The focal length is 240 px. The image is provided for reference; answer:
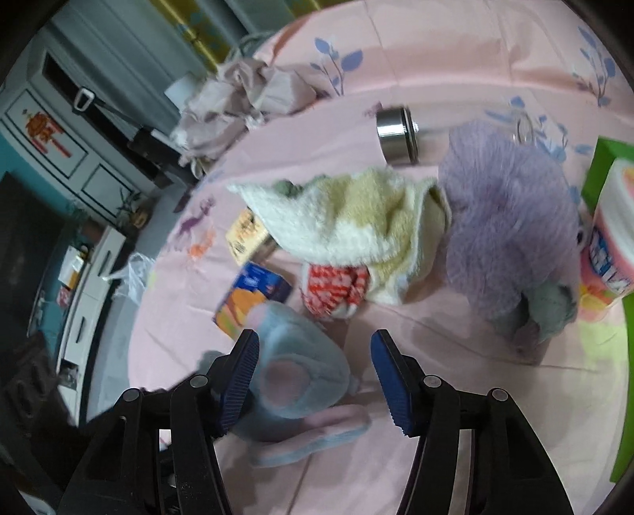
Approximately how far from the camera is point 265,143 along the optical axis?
15.59 inches

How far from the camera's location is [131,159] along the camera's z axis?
5.318ft

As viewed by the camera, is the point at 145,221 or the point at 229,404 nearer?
the point at 229,404

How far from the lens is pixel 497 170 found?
10.2cm

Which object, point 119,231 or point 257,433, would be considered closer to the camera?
point 257,433

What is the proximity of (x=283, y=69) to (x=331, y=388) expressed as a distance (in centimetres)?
54.7

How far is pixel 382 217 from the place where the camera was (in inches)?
5.53

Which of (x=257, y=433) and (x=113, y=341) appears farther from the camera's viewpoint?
(x=113, y=341)

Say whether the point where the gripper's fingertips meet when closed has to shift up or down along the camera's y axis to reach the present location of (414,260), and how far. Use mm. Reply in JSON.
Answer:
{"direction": "up", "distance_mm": 42}

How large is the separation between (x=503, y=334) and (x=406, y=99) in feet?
1.18

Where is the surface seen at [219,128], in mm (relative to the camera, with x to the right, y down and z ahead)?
(-205, -307, 432)

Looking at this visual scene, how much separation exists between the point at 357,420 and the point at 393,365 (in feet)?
0.15

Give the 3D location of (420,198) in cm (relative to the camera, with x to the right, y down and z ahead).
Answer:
(5.9, -4.1, 12.3)

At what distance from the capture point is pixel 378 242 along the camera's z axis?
13.6cm

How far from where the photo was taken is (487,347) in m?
0.12

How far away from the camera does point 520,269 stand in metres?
0.09

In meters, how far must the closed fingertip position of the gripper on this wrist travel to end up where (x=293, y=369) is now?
0.02

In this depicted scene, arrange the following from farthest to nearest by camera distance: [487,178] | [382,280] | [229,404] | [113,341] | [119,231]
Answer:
[119,231]
[113,341]
[382,280]
[487,178]
[229,404]

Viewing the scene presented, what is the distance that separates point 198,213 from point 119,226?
76.14 inches

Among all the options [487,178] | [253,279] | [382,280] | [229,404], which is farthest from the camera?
[253,279]

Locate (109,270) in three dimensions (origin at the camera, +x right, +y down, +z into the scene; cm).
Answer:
(-162.6, -1.0, 143.2)

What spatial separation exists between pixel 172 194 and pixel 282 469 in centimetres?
217.3

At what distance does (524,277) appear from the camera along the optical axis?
9.3 cm

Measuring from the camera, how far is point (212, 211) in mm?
359

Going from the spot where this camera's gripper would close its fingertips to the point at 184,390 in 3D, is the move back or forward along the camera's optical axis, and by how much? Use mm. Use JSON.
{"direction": "back", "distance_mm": 60}

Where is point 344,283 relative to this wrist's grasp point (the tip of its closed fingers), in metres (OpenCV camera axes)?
(0.018, -0.028, 0.034)

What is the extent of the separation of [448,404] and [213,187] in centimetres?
45.3
